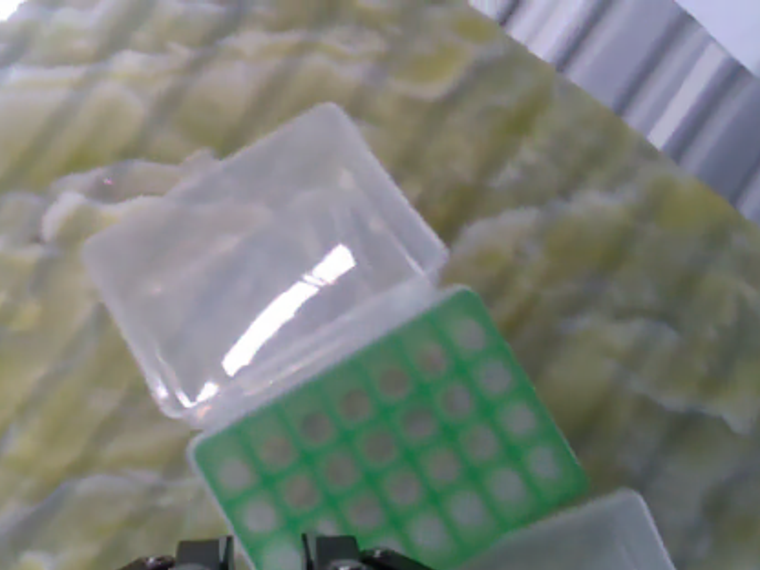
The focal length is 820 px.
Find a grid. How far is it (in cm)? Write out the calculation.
Location: (410, 455)
Edge pixels: (247, 551), (531, 384)
Apparent span = √((531 − 247)² + (551 − 384)²) = 329 px
Real span ≈ 11.9 cm
Depth = focal length × real span ÷ apparent span = 820 × 11.9 ÷ 329 = 29.7 cm
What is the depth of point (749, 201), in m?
0.450
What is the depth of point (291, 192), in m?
0.433
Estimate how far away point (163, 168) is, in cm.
43.6
